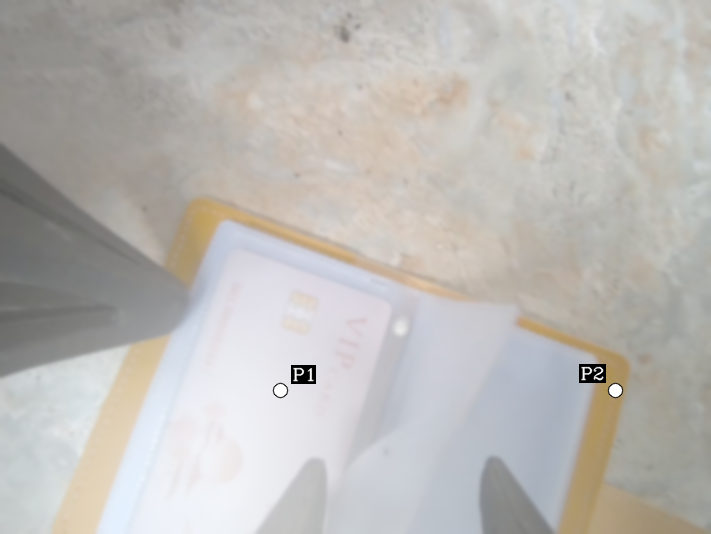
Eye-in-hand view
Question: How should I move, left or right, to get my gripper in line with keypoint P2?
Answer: right

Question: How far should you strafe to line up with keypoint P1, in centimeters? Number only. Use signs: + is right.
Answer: -3.5

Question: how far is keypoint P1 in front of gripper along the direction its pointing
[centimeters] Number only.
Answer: 2.2

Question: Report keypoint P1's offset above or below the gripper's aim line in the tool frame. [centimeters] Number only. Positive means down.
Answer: -0.8

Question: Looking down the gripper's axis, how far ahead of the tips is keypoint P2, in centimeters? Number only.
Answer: 3.6

